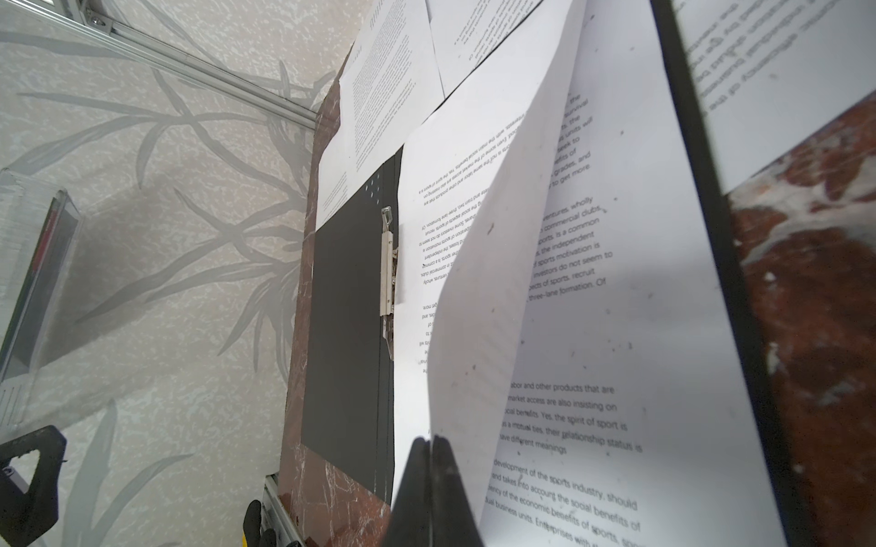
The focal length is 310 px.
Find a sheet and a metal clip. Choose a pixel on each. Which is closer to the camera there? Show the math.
Sheet: pixel (783, 59), depth ≈ 10.3 cm
Metal clip: pixel (388, 253), depth ≈ 26.2 cm
Depths: 10.3 < 26.2
Answer: sheet
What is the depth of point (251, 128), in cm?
67.2
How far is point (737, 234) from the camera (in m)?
0.106
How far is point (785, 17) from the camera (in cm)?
10.4
